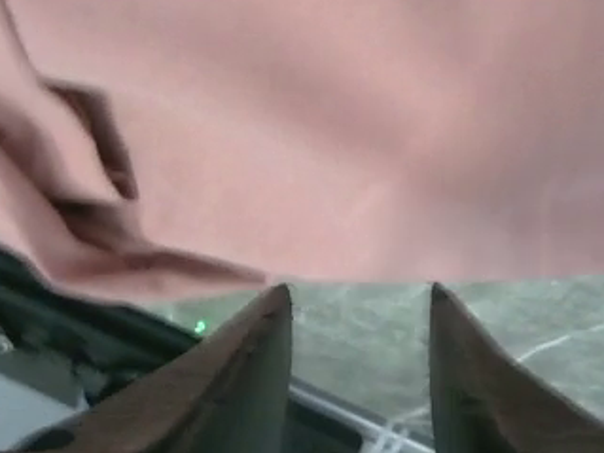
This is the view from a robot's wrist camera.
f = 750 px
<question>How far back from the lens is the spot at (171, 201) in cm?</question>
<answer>29.1 cm.</answer>
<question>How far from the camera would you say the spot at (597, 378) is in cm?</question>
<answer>28.3 cm.</answer>
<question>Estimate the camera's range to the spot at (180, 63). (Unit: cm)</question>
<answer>24.4 cm.</answer>
